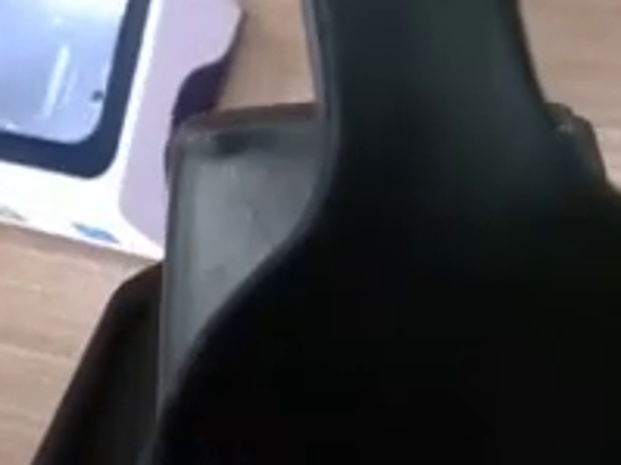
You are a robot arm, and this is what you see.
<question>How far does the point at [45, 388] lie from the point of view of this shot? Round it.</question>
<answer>16 inches</answer>
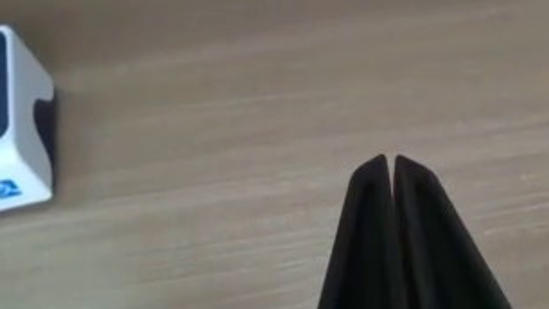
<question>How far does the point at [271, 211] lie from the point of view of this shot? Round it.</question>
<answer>17 inches</answer>
